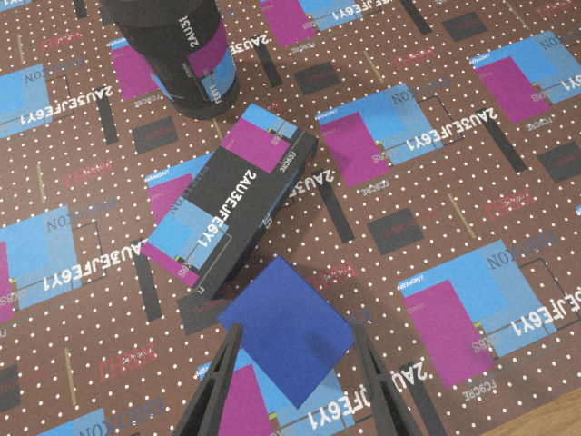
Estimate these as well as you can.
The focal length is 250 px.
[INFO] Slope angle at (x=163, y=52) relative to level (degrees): 90
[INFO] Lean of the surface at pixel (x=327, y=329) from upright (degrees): 90
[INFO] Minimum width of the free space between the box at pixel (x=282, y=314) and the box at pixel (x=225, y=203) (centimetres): 1.3
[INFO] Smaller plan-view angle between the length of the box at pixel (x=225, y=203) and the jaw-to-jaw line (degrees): 58
